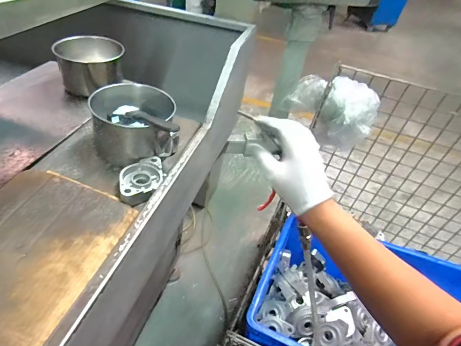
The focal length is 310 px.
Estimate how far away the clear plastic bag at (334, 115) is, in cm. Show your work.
Edge pixels: (287, 103), (380, 103)
Actual size: about 24.2 cm
Size in pixels = 380 - 287 = 93 px
Depth = focal length * actual size / size in pixels = 310 * 24.2 / 93 = 80.7 cm
